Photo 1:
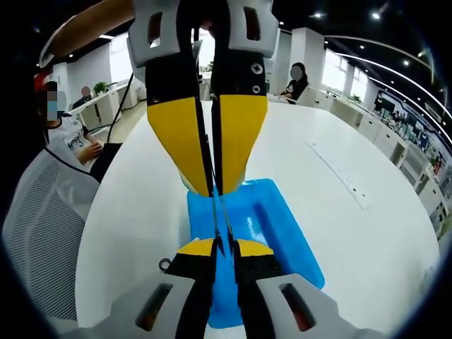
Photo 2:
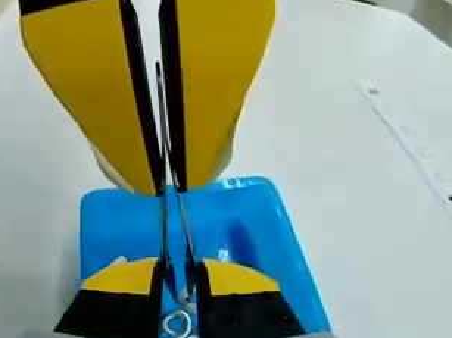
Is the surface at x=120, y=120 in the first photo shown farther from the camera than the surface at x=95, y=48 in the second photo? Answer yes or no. yes
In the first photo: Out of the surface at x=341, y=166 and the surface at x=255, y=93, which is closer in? surface at x=255, y=93
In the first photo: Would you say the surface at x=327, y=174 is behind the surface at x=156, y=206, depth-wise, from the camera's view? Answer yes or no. yes
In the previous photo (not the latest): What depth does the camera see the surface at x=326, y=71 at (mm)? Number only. 2991
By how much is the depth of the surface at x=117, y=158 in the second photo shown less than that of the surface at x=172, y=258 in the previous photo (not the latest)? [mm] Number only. 100
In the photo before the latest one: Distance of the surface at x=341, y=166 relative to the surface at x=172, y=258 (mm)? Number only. 455
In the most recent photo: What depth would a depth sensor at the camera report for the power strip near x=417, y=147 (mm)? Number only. 351
